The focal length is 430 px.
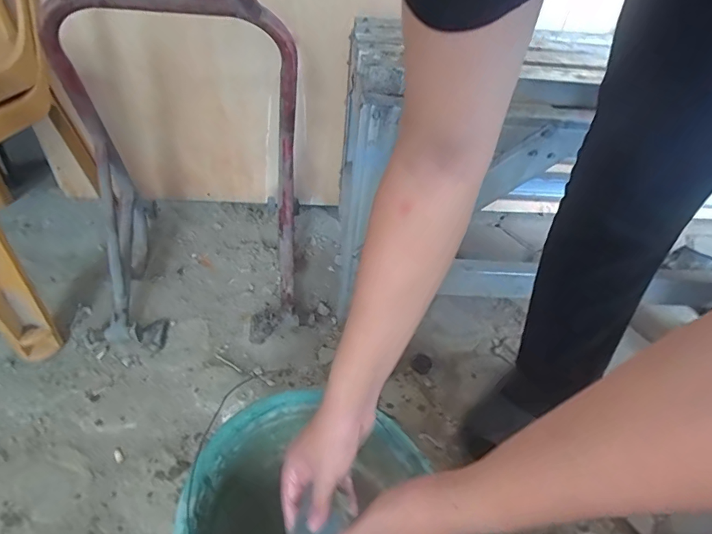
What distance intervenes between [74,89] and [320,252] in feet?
2.003

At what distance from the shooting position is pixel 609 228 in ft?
1.685

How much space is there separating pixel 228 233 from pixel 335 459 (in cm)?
82.3

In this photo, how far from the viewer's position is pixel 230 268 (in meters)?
1.020

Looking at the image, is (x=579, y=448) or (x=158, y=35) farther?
(x=158, y=35)

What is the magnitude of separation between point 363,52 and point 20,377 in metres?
0.821

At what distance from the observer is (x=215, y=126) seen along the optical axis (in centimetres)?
101.4

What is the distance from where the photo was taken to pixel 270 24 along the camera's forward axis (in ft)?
1.914

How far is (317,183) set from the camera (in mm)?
1158

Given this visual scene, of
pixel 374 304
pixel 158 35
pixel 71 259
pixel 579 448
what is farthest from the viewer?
pixel 71 259

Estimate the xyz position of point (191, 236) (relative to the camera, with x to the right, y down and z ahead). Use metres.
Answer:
(-0.427, -0.078, 1.075)

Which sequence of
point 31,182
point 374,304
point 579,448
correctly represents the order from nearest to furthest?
point 579,448, point 374,304, point 31,182

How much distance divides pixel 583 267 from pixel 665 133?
0.542ft

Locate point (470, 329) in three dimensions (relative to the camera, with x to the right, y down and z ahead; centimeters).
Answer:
(25.0, 13.9, 95.2)

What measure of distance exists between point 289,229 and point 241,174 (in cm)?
35.6

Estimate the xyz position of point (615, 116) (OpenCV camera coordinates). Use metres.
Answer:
(0.285, -0.166, 0.483)

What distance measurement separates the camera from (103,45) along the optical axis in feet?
2.644

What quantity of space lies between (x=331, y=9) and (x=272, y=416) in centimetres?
78.0

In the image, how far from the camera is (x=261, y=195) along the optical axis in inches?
47.17

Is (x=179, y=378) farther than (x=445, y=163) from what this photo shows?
Yes

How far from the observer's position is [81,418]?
699 millimetres

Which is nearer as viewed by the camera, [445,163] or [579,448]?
[579,448]

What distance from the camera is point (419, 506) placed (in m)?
0.341
